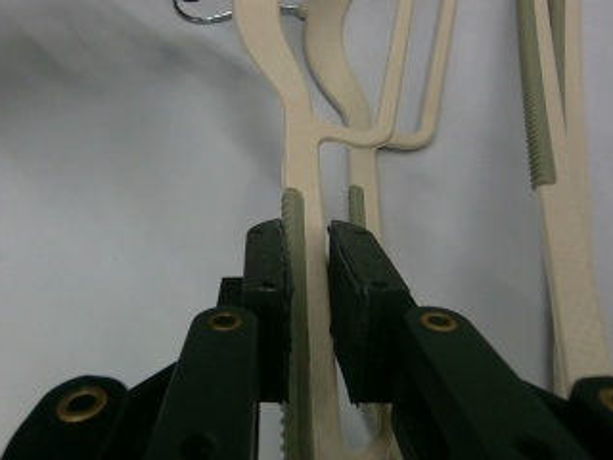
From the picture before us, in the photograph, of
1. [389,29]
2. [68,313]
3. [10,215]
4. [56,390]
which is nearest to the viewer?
[56,390]

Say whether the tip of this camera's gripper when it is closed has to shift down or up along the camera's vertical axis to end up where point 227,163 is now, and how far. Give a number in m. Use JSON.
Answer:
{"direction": "up", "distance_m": 0.035}

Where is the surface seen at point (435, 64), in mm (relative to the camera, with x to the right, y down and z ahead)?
(59, -76, 197)

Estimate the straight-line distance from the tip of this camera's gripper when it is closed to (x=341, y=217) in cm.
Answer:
5.8

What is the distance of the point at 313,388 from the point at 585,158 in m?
0.149

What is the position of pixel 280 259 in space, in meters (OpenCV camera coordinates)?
(-0.006, 0.006, 0.086)

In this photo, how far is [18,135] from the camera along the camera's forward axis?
0.194 m

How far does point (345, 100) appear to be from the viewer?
190mm

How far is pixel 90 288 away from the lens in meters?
0.158

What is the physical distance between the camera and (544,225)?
15.9 cm

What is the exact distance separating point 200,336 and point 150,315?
99 millimetres

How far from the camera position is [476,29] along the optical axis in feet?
0.677

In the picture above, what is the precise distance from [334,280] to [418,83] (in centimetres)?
13.5

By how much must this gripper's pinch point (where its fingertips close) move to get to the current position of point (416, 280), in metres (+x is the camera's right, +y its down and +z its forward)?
(0.041, 0.012, 0.042)

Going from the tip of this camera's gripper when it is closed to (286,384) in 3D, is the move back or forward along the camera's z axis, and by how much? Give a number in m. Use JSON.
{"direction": "back", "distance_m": 0.034}

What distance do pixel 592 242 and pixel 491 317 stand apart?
0.152 feet

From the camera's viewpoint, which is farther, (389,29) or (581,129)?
(389,29)

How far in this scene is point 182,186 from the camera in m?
0.177

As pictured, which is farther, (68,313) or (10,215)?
(10,215)

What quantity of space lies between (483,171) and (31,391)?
0.191 meters

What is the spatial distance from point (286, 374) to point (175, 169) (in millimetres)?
128

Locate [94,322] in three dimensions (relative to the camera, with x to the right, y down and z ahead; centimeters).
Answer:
(-8.1, 3.6, 15.2)

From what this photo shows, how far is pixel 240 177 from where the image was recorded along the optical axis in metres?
0.177

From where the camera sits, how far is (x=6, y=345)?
5.87 inches

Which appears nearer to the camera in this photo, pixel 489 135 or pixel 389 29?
pixel 489 135

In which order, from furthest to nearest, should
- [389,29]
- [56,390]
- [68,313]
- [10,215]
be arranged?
[389,29], [10,215], [68,313], [56,390]

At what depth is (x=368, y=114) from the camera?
7.33 inches
